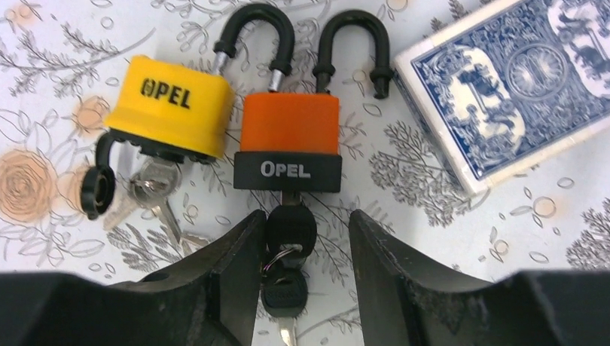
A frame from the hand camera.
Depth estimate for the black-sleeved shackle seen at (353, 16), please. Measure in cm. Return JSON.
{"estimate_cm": 14.7}
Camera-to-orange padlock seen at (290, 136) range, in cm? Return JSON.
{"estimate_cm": 13.5}
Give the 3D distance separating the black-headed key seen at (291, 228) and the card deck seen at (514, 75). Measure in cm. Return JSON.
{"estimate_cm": 10.7}
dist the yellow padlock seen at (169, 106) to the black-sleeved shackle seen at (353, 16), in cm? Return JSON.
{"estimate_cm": 9.0}
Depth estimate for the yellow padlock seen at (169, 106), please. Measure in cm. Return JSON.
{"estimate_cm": 13.5}
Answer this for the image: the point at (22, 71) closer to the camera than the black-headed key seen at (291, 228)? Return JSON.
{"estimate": false}
